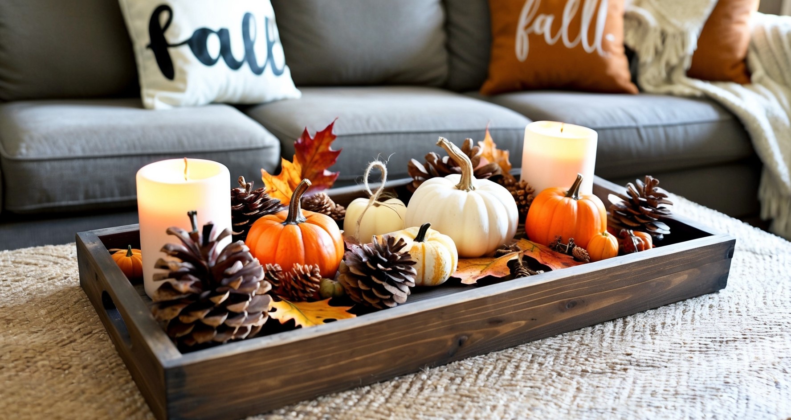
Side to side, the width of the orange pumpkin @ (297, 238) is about 3.4 inches.
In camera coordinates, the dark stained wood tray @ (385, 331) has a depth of 32.7 inches.
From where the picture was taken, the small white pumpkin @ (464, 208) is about 39.7 inches away.
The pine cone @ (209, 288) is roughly 3.7 inches across.
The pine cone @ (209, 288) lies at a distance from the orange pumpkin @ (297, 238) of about 5.4 inches.
